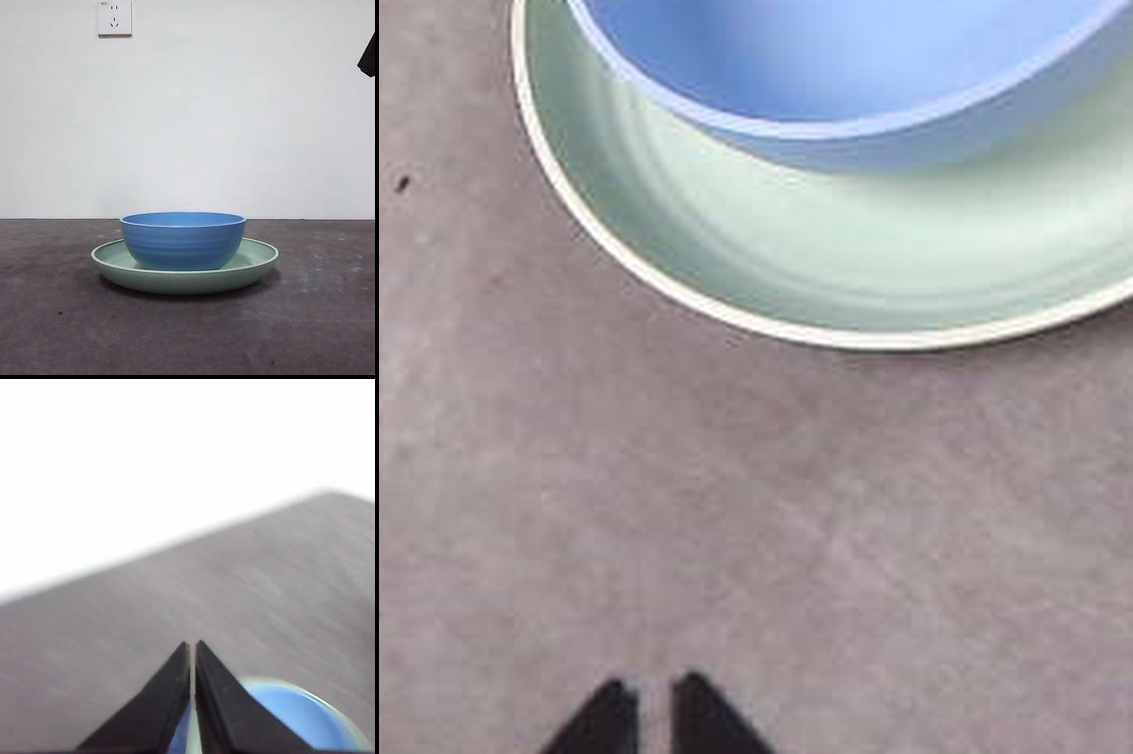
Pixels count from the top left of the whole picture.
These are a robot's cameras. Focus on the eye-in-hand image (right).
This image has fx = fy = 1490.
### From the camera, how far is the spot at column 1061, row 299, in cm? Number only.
30.4

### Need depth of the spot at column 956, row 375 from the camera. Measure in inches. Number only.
12.4

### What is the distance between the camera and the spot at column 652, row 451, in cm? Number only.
33.1

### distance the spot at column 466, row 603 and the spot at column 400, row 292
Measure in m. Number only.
0.084

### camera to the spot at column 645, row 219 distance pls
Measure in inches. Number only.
13.5

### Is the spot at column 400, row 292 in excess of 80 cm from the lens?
no

